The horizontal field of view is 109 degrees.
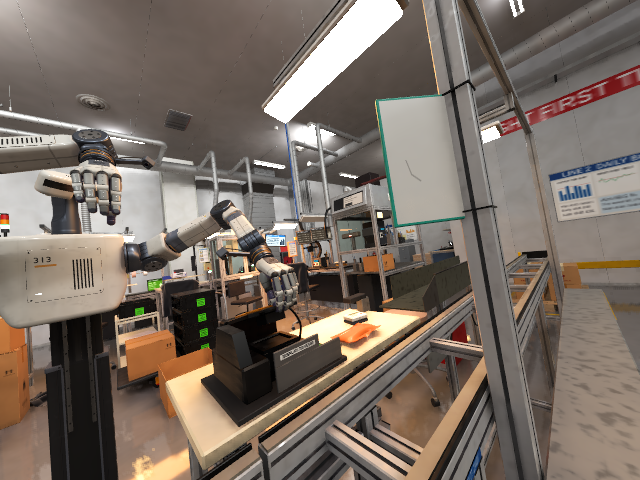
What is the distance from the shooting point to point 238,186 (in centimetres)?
849.0

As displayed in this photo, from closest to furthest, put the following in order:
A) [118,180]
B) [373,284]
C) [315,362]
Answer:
[118,180] < [315,362] < [373,284]

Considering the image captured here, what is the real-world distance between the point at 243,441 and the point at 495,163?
20.797 feet

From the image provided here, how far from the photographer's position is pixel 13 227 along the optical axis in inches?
194.55

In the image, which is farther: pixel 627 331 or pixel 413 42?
pixel 413 42

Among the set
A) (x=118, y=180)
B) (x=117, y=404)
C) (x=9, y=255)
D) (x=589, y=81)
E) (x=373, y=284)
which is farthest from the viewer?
(x=589, y=81)

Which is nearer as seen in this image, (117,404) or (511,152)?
(117,404)

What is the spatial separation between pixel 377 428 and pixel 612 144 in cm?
607.0

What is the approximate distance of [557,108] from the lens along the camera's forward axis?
4.226 meters

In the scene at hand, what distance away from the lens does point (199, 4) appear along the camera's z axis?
9.720 ft

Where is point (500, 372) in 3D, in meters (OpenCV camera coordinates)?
(0.380, 0.279, 0.480)

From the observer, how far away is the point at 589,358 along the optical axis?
0.798m

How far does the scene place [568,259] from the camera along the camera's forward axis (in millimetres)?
4237

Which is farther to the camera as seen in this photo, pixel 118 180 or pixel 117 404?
pixel 117 404

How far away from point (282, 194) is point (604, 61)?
8768mm

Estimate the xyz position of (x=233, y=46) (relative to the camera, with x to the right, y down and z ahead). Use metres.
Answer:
(-1.362, -3.046, 3.592)

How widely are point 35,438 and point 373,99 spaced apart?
7.000 m

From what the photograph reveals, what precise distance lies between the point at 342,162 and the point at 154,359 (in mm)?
8172

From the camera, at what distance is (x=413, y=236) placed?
10378 mm

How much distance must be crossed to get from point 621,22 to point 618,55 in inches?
19.68

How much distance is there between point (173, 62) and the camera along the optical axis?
12.228 feet

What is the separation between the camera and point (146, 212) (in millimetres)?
6534

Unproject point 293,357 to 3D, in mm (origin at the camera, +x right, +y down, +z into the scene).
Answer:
(-66, 292, 567)
